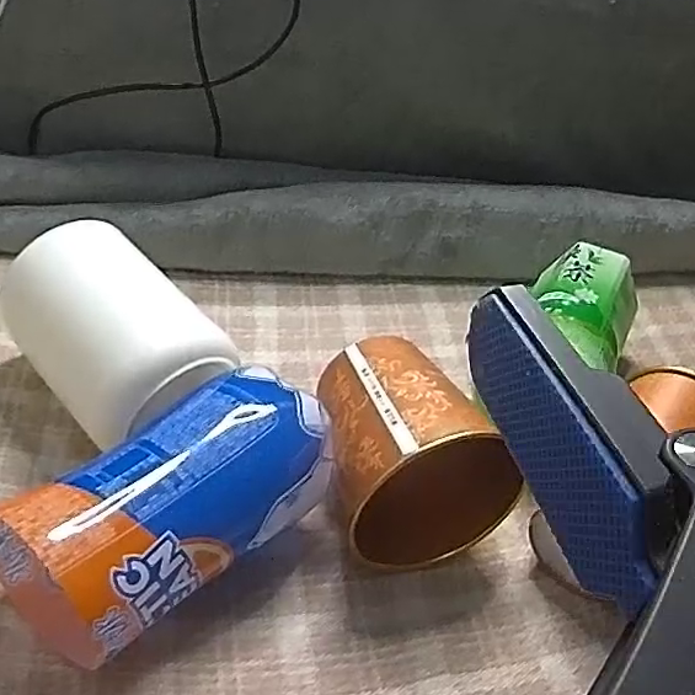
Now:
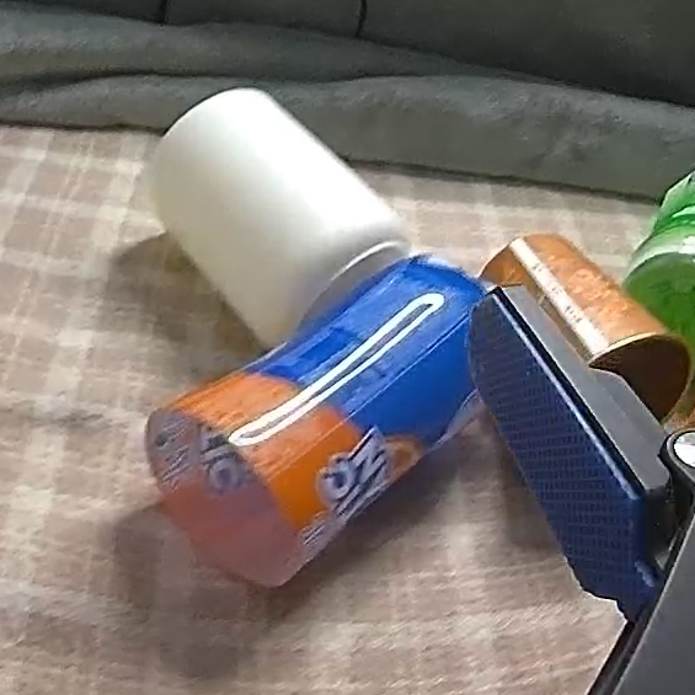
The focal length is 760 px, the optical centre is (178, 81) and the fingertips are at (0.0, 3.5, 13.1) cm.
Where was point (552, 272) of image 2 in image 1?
[379, 376]
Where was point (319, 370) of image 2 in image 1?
[118, 481]
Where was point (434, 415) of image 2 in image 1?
[242, 519]
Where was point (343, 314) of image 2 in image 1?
[153, 428]
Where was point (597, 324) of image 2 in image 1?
[411, 426]
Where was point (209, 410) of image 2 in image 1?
[11, 516]
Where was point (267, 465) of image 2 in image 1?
[55, 564]
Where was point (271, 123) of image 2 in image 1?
[105, 250]
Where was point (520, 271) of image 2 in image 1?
[351, 376]
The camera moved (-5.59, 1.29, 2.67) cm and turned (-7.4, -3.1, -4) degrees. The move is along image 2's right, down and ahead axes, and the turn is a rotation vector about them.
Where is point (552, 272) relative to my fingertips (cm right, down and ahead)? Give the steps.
Same point in image 1: (379, 376)
Lens distortion: too large to triangulate
Depth ≈ 25.8 cm
Right of the camera ≈ 14.3 cm
Down from the camera ≈ 7.3 cm
Offset = (right, down, depth) − fingertips = (14.3, 7.3, 25.8) − (0.0, 3.5, 13.1) = (14.3, 3.8, 12.7) cm
Between the fingers? no
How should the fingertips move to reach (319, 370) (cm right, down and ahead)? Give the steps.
Same point in image 1: (118, 481)
Lens distortion: too large to triangulate
Depth ≈ 20.6 cm
Right of the camera ≈ 4.1 cm
Down from the camera ≈ 8.4 cm
Offset = (right, down, depth) − fingertips = (4.1, 8.4, 20.6) − (0.0, 3.5, 13.1) = (4.1, 4.9, 7.5) cm
Between the fingers? no
